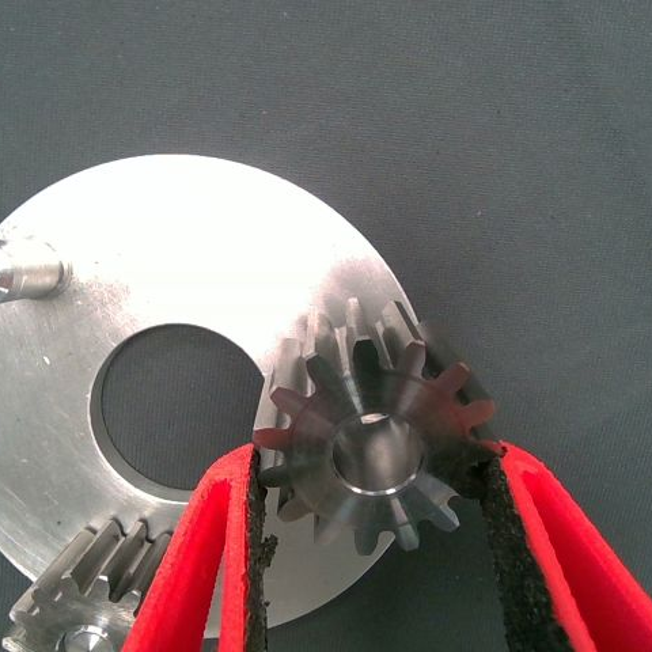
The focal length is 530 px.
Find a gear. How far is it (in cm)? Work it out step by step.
Position in the image: (368, 433)
Opposite edges: (314, 532), (423, 340)
Apparent span = sqrt((423 - 314)^2 + (532 - 340)^2) = 221 px
Real span ≈ 3.9 cm
Distance = focal length * real span / apparent span = 530 * 3.9 / 221 = 9.4 cm
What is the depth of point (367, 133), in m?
0.142
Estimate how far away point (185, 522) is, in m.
0.077
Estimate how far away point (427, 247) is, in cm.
14.6
